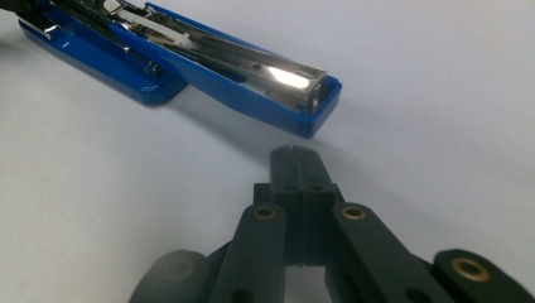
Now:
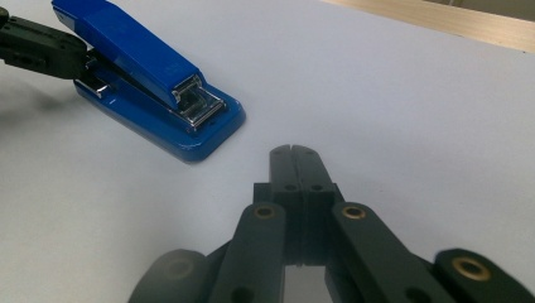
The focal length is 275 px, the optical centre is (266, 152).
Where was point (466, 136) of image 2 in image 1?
[435, 80]
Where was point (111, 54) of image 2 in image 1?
out of view
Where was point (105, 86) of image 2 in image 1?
[54, 26]
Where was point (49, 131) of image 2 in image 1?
out of view
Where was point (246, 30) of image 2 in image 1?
out of view
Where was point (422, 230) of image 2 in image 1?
[384, 168]
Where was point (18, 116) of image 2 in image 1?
out of view
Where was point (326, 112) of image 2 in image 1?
[296, 57]
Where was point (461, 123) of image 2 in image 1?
[431, 67]
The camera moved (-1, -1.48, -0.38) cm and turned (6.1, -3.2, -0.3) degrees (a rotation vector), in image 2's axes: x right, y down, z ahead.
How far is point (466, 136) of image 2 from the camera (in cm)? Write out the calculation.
Match in image 1: (435, 80)
Lens distortion: small
With the camera's turn undone = (435, 80) rotated by (-6.1, 3.2, 0.3) degrees = (453, 109)
Disparity in y = 109 − 136 = -27 px
Pixels from centre = 109 − 152 = -43 px
Depth = (focal length × move down − pixels from centre × move ahead) / disparity = (275 × (-1.48) − (-43) × (-0.38)) / (-27) = (-407 − 16.34) / (-27) = -423.34 / (-27) = 15.7 cm
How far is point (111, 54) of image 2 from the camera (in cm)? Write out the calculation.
Match in image 1: out of view, so can't triangulate
Depth by eye ≈ 15.7 cm
